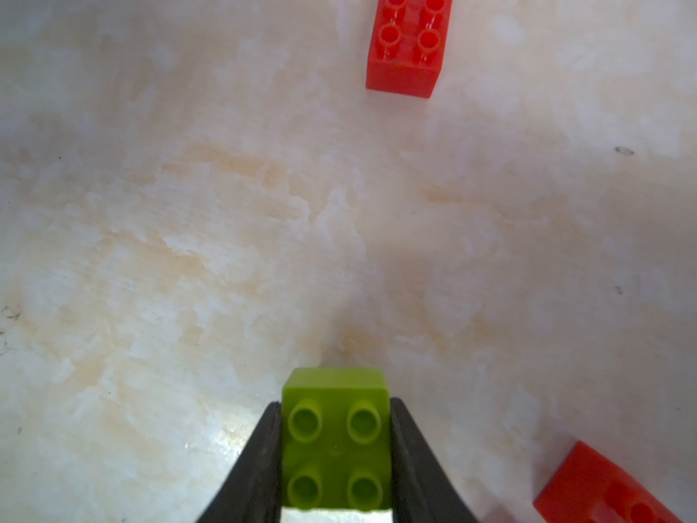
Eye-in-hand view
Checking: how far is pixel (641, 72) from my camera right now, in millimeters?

140

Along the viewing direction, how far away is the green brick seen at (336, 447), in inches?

3.3

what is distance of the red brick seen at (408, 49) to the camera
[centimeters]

12.6

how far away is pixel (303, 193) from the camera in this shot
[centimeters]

13.8

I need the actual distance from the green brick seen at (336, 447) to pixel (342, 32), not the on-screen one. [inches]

6.6

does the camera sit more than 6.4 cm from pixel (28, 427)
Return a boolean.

True

